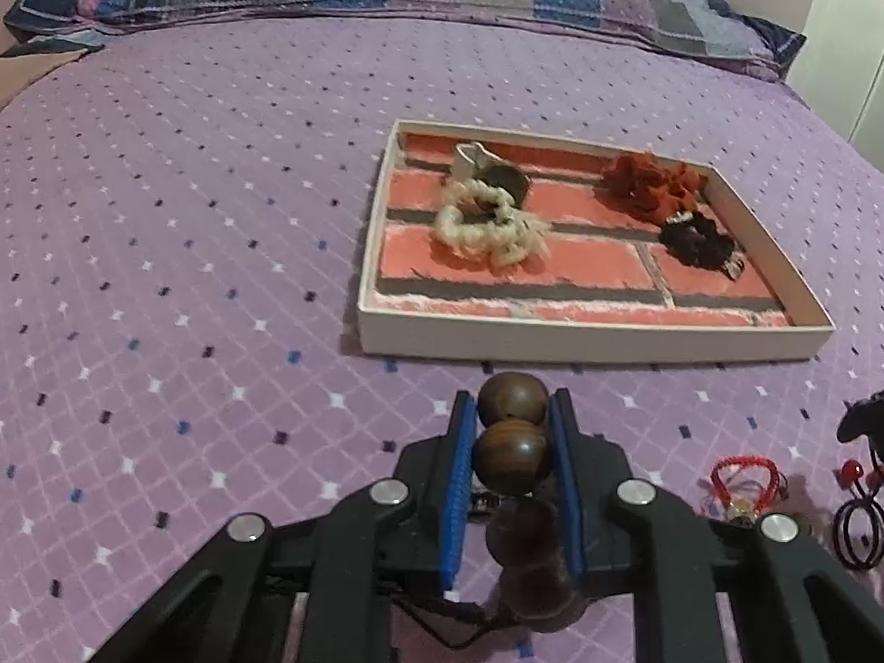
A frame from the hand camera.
width check, the cream scrunchie vs 10 cm: is it wider
(yes/no) -> no
How far back from the lens is the cream scrunchie? Answer in centimeters. No need to be exact. Number only. -> 32
Which one is more in the foreground, the purple bedspread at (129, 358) or the tray? -> purple bedspread
